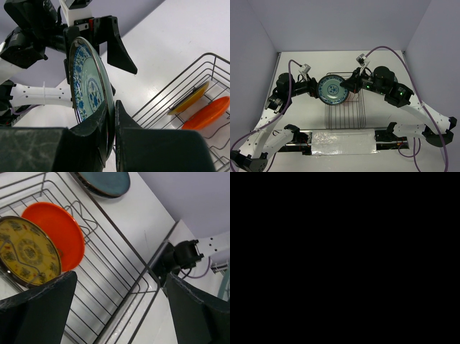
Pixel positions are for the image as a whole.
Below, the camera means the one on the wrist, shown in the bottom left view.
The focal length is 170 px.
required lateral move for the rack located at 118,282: left
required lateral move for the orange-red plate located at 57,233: left
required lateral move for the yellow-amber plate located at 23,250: left
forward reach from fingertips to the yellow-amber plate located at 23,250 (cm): 13
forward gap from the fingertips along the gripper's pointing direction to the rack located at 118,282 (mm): 183
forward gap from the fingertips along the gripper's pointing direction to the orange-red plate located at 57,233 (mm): 176
